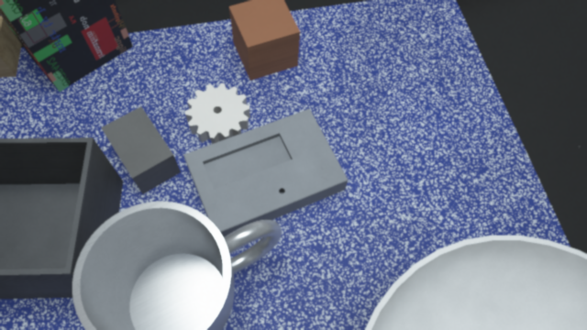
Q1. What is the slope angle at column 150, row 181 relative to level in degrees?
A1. About 90°.

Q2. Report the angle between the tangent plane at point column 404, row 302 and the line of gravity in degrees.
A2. About 35°.

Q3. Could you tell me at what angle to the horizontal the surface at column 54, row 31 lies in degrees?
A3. About 90°.

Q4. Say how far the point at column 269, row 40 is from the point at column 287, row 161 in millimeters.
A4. About 94 mm.

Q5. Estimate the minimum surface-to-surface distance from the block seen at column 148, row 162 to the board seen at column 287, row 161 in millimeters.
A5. About 6 mm.

